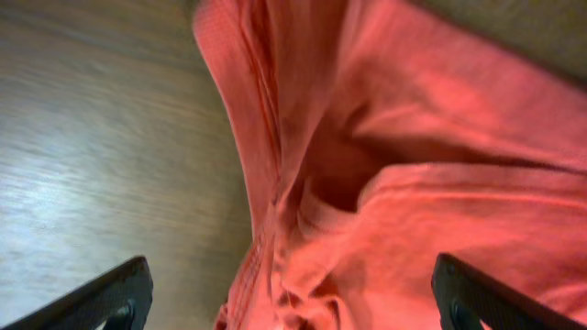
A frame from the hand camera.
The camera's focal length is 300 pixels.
Can you tell me whether the surface at (441, 188) or the surface at (452, 28) is closer to the camera? Of the surface at (441, 188) and the surface at (452, 28), nearest the camera position is the surface at (452, 28).
Tell me the distance from the viewpoint to the surface at (11, 125). (in cm) From where the picture was taken, the surface at (11, 125) is about 12.4cm away.
How far does the camera sit from the surface at (87, 25) in cm? From the lens, the surface at (87, 25) is about 11.0cm away.
please estimate depth for the surface at (171, 223)
(in cm) In camera coordinates, the surface at (171, 223) has a depth of 15.1cm.
Let me know the depth of the surface at (298, 28). (in cm) The z-distance from the camera to the surface at (298, 28) is 11.5cm.
What distance is the surface at (47, 27) from the camera at in cm? The range from the camera to the surface at (47, 27) is 11.0cm.
Report the point-to-point distance between the surface at (11, 125) and the surface at (171, 223). (in cm) The distance separating the surface at (11, 125) and the surface at (171, 223) is roughly 7.8cm.
